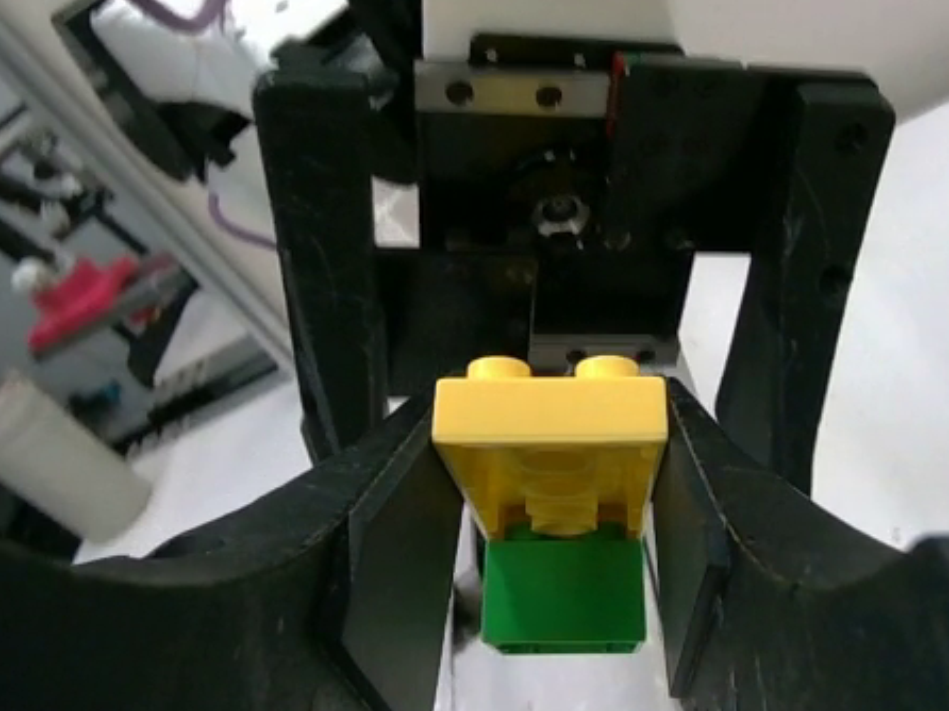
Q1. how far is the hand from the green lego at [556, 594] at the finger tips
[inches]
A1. 1.3

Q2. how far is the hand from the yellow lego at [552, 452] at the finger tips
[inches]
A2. 1.4

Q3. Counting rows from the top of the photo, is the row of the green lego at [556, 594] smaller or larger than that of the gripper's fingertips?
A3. larger

